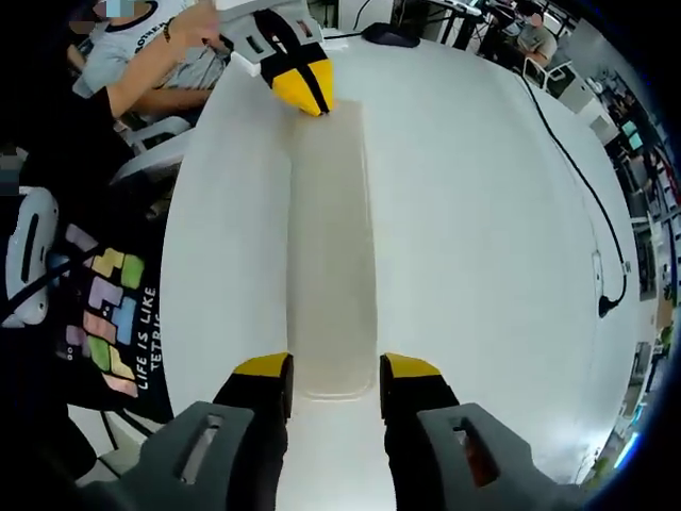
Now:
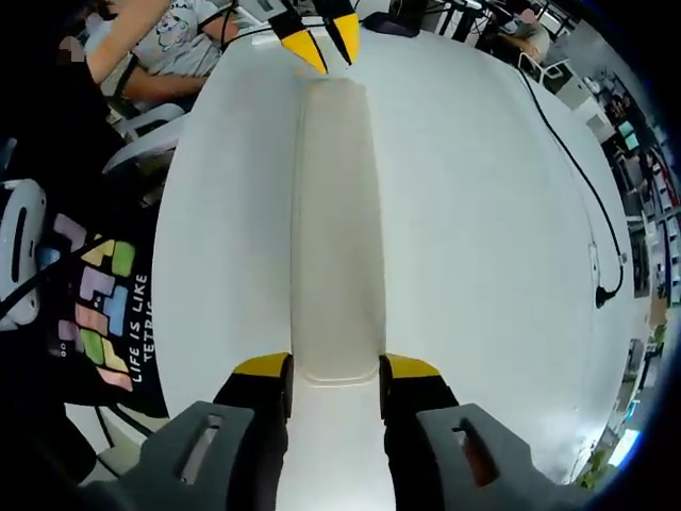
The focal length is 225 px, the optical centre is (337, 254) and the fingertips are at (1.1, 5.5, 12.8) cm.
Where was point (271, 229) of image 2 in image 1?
[272, 246]
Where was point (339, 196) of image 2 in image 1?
[336, 218]
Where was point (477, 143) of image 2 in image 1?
[475, 152]
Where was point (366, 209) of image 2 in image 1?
[359, 231]
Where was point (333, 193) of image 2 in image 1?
[329, 215]
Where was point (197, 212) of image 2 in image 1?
[202, 228]
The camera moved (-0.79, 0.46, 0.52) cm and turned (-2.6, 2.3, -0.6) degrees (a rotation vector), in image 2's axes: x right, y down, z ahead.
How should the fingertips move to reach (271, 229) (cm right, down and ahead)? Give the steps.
In image 1: (272, 246)
Lens distortion: small
With the camera's turn undone = (272, 246) rotated by (2.6, -2.3, 0.6) degrees = (262, 235)
Disparity in x = 262 - 271 = -9 px, too small to triangulate
Depth by eye ≈ 16.1 cm
Right of the camera ≈ -4.9 cm
Down from the camera ≈ -1.9 cm
Offset = (right, down, depth) - fingertips = (-4.9, -1.9, 16.1) - (1.1, 5.5, 12.8) = (-6.0, -7.4, 3.3) cm
Between the fingers? no
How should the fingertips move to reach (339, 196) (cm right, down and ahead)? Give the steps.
In image 1: (336, 218)
Lens distortion: small
With the camera's turn undone = (336, 218) rotated by (2.6, -2.3, 0.6) degrees = (327, 207)
Disparity in x = 327 - 339 = -12 px
Pixels from centre = 327 - 337 = -10 px
Depth = (focal length · move right - pixels from centre · move ahead) / disparity = (225 · (-0.79) - (-10) · 0.52) / (-12) = (-177.75 - (-5.2)) / (-12) = -172.55 / (-12) = 14.4 cm
Right of the camera = (x - centre x) · depth / focal length = (339 - 337) · 14.4 / 225 = 0.1 cm
Down from the camera = (y - centre y) · depth / focal length = (196 - 254) · 14.4 / 225 = -3.7 cm
Offset = (right, down, depth) - fingertips = (0.1, -3.7, 14.4) - (1.1, 5.5, 12.8) = (-1.0, -9.2, 1.6) cm
Between the fingers? no
